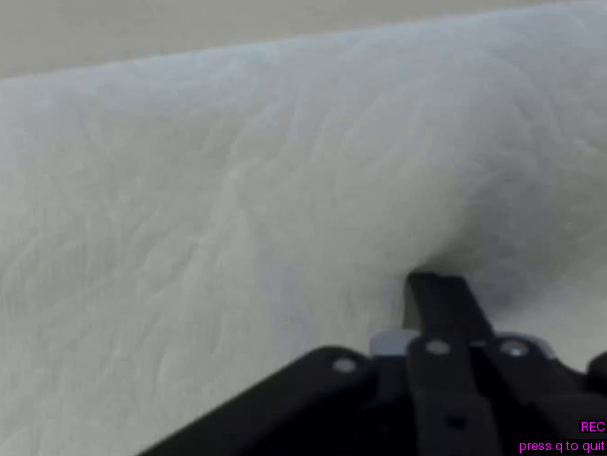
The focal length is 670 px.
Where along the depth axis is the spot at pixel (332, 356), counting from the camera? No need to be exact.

It's about 12 centimetres away.

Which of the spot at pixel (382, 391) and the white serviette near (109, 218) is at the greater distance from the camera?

The white serviette near (109, 218) is more distant.

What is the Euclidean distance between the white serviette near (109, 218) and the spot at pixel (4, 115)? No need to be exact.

Somewhere around 3 centimetres.

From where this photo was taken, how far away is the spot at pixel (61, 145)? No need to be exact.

15 centimetres or so.

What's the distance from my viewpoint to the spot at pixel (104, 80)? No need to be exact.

Somewhere near 14 centimetres.

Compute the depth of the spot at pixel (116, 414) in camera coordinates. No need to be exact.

The spot at pixel (116, 414) sits about 17 centimetres away.

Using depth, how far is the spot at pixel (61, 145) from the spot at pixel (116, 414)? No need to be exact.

Close to 7 centimetres.

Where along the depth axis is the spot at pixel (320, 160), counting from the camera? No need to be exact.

It's roughly 15 centimetres from the lens.

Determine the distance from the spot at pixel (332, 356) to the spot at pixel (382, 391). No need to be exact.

The distance is about 1 centimetre.

